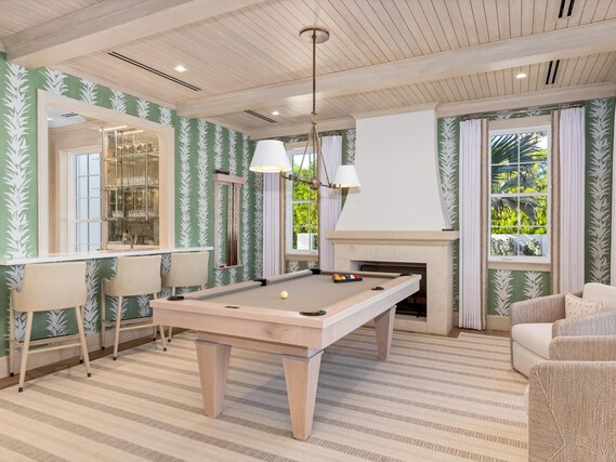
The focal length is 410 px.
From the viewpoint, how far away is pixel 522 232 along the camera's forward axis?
500 cm

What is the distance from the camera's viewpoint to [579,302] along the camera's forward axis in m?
3.20

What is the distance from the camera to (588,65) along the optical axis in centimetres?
378

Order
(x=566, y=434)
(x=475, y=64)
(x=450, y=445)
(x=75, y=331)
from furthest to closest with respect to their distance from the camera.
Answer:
(x=75, y=331) → (x=475, y=64) → (x=450, y=445) → (x=566, y=434)

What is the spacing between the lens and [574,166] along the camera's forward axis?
14.9 feet

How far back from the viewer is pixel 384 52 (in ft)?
11.7

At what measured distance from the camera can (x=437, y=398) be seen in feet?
9.71

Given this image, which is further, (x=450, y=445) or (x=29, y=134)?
(x=29, y=134)

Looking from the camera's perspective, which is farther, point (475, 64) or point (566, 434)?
point (475, 64)

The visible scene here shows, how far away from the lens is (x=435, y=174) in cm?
493

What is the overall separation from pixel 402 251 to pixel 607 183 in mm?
2379

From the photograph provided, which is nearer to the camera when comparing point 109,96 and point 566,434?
point 566,434

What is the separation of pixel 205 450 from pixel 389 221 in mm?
3486

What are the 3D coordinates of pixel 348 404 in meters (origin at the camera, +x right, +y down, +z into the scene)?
(0.29, 1.23, 2.91)

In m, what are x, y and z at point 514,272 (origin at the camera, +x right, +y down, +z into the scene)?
(2.51, 0.50, 4.90)

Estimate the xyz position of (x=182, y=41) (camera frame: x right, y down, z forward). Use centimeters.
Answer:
(-104, -157, 342)

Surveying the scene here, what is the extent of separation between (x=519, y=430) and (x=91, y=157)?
642 cm

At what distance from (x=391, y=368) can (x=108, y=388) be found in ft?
7.64

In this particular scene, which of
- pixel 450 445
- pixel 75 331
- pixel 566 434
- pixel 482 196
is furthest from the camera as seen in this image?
pixel 482 196

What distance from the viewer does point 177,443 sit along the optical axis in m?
2.41

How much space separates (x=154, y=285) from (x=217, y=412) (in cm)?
188

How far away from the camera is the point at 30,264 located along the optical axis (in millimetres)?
3268

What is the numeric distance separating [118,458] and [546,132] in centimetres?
529
